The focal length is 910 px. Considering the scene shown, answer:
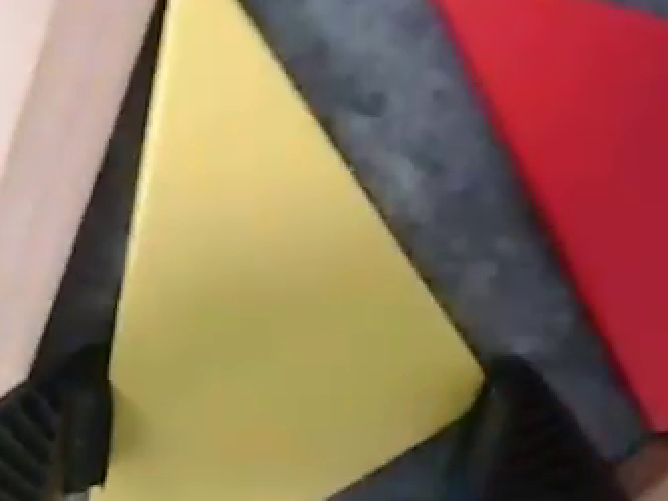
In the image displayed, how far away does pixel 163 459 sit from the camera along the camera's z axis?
11.6 cm

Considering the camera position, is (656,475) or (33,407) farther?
(656,475)

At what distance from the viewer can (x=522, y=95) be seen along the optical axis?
108 mm

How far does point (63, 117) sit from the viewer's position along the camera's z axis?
0.101 meters

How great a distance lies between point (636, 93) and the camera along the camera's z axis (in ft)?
0.359

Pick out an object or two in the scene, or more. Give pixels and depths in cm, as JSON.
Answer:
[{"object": "red triangle", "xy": [662, 224], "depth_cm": 11.5}, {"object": "yellow triangle", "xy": [252, 335], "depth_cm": 11.1}]

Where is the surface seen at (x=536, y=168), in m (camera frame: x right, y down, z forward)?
(0.023, -0.010, 0.111)

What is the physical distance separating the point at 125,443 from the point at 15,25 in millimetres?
53

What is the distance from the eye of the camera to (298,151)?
105 mm

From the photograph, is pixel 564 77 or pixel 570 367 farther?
pixel 570 367

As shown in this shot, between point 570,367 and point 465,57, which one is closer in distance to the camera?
point 465,57

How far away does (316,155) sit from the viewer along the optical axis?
10.5 centimetres

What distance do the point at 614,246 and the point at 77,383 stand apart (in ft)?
0.217

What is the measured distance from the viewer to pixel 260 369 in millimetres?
113

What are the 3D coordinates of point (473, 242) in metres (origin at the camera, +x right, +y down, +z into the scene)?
(0.018, -0.001, 0.121)

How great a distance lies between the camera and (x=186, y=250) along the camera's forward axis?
0.106m

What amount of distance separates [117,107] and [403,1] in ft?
0.119

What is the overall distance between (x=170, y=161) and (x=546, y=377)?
2.36 inches
